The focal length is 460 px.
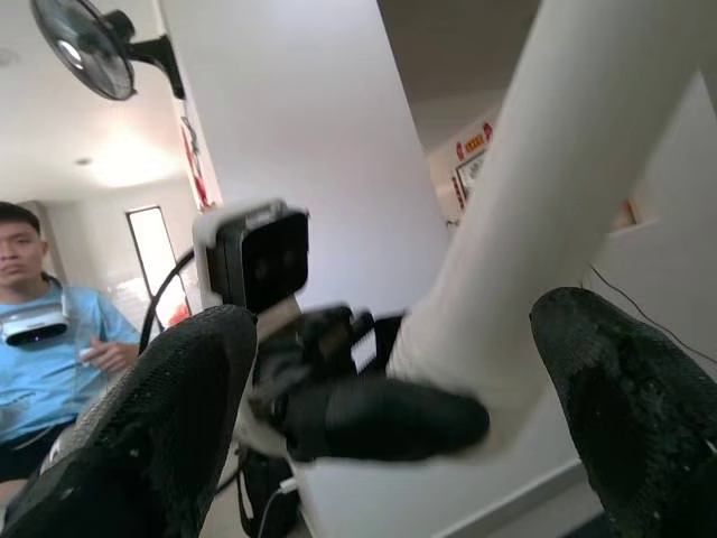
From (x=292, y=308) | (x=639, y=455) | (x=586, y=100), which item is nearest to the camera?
(x=639, y=455)

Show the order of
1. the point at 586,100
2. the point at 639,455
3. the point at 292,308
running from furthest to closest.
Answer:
the point at 292,308 > the point at 586,100 > the point at 639,455

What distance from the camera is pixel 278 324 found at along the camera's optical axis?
0.191 meters

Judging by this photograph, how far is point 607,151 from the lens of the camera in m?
0.137

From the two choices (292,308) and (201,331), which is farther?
(292,308)

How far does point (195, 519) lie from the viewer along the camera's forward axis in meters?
0.069

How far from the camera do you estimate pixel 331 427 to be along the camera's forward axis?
148 millimetres

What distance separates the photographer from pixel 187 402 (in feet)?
0.227

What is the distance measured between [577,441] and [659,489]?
0.91 inches

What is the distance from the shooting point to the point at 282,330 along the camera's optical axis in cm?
18.8

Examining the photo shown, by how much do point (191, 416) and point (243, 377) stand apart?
0.023m

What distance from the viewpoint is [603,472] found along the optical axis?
0.073 meters

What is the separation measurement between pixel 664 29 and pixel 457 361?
0.114 metres

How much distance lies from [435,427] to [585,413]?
0.058 metres

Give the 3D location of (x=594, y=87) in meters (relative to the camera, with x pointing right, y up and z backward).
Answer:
(0.069, 0.052, -0.134)

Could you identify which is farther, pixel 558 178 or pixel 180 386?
pixel 558 178

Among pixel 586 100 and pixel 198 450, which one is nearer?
pixel 198 450

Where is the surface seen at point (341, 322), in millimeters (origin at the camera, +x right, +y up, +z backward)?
(-7, -23, -189)

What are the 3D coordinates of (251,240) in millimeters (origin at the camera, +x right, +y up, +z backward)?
(-42, 10, -182)

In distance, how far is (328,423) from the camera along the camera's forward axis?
0.486 feet

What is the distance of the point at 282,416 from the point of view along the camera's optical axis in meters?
0.159

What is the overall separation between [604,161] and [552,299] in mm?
66

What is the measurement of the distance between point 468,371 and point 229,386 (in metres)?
0.086
